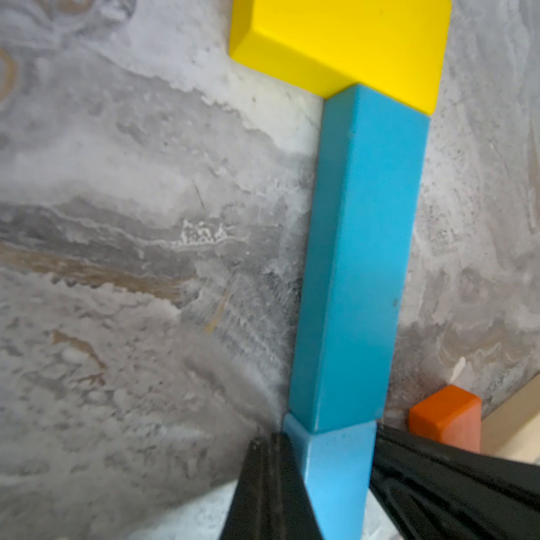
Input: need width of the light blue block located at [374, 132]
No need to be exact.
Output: around 30 millimetres
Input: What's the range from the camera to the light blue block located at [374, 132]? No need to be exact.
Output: around 79 millimetres
